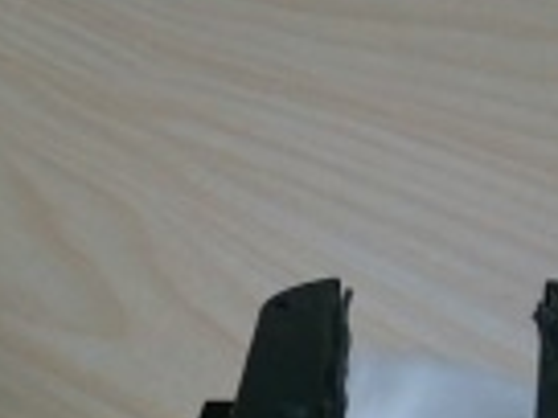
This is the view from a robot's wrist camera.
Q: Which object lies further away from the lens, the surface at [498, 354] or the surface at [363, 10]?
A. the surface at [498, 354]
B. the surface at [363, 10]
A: B
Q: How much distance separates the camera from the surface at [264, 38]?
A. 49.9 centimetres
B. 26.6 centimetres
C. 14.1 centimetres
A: B
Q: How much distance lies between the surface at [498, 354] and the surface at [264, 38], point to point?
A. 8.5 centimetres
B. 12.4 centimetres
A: B
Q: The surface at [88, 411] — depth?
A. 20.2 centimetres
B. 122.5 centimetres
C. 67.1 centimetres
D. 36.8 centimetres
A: A
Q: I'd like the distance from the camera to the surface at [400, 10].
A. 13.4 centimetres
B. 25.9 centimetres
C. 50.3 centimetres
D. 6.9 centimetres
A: B
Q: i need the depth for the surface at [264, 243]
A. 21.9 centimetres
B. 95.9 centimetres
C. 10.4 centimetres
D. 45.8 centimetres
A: A
